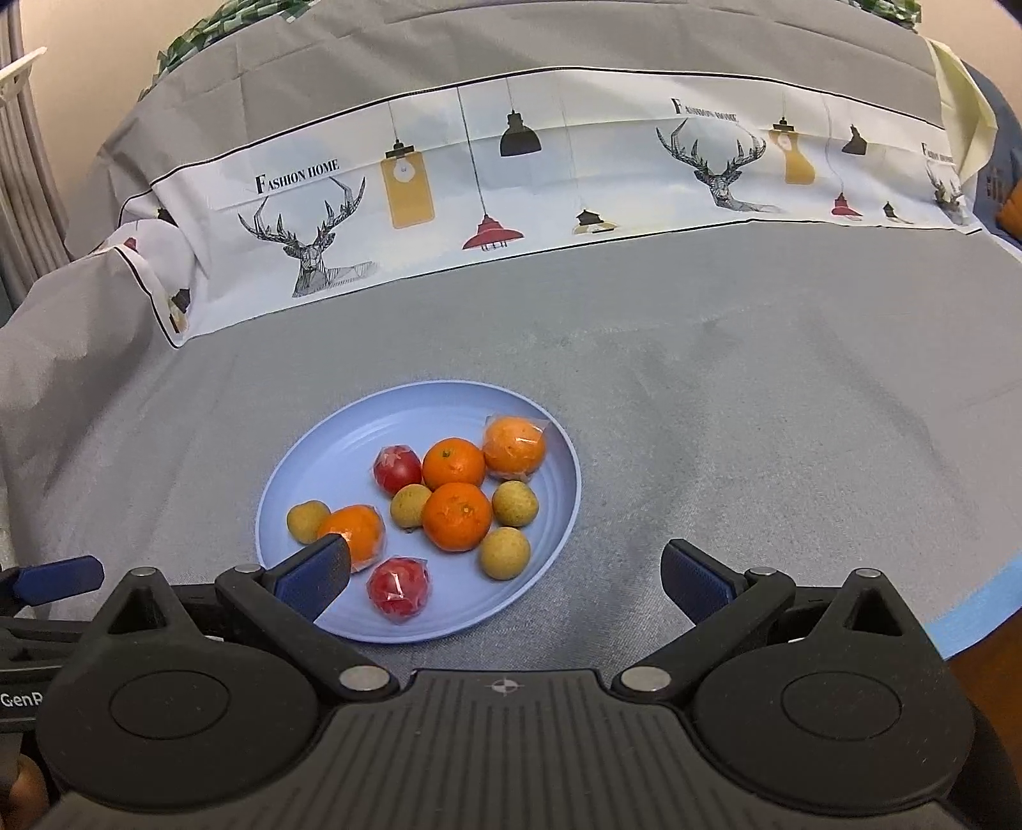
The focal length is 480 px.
what move in the camera's directions, left/right, up/down and forward/back, gets the blue plate located at (327,465) to where the grey cloth located at (803,399) is? [inches]
13.8 inches to the right / 1.9 inches up / 0.5 inches back
Can you tell me if the orange located at (455,514) is narrow enough for a gripper that opens to 3 inches? Return a boolean.
true
State whether the orange located at (455,514) lies to the right or left of the grey cloth located at (803,399) as seen in the image.
left
